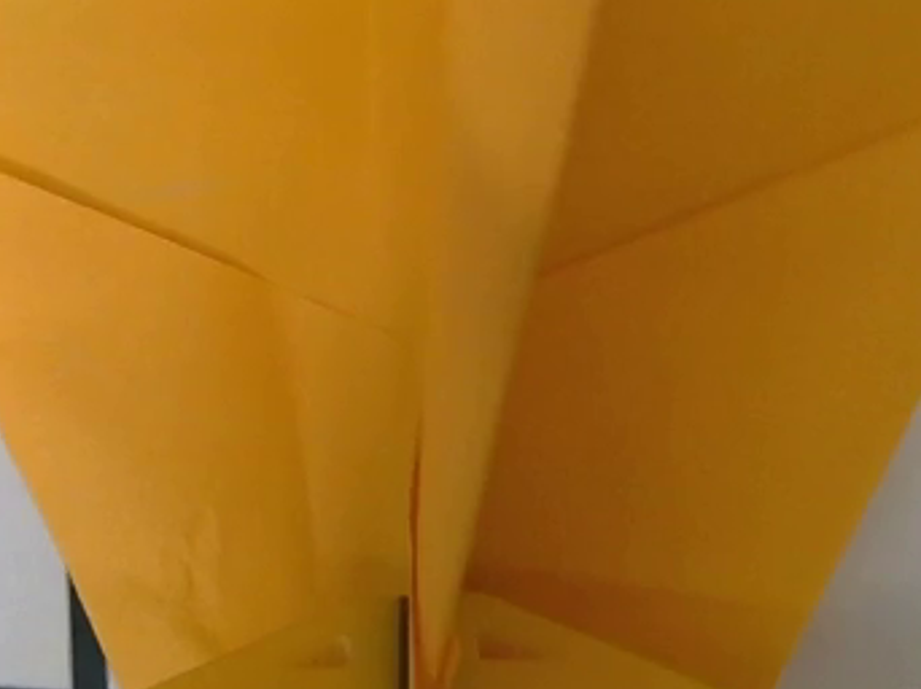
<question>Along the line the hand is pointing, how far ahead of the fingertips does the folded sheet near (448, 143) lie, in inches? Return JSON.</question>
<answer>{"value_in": 0.8}</answer>
